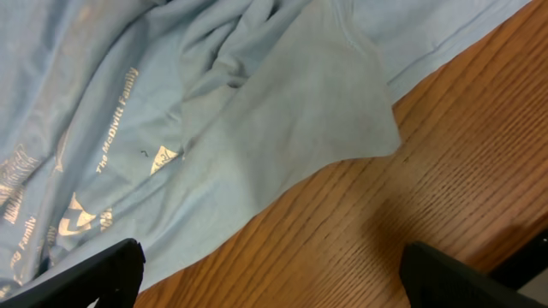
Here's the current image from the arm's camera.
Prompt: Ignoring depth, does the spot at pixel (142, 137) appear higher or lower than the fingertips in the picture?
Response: higher

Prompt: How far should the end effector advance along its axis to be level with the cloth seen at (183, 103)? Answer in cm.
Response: 14.8 centimetres

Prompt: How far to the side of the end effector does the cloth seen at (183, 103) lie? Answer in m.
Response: left: 0.072 metres

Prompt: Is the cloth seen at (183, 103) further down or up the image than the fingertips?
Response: up

